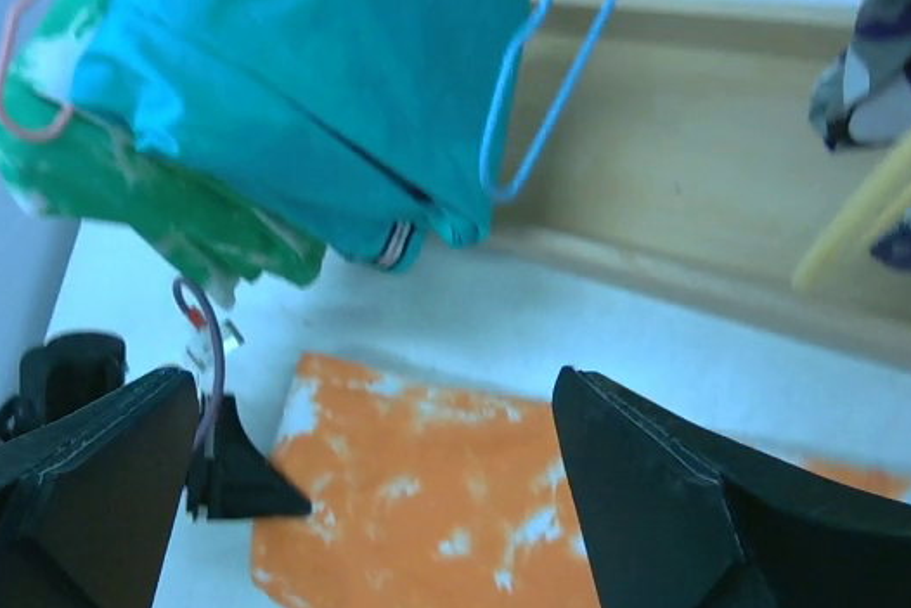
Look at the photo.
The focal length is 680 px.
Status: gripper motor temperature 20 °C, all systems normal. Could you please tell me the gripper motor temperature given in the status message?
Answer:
The gripper motor temperature is 20 °C.
How far do the fingertips need to slide left or right to match up with the point at pixel [882, 66]?
Answer:
17.1 cm to the right or so.
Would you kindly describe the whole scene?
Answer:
Several pieces of cloth are seen from above a white surface: a teal one and a green-and-white one near the top left, and an orange-and-white one lying flat below. A pale wooden tray or shelf-like piece is at the upper right, with some patterned fabric at the edge. Dark gripper jaws reach in from the bottom of the view.
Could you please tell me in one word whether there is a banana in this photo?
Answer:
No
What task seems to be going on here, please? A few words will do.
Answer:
Handling or sorting clothes
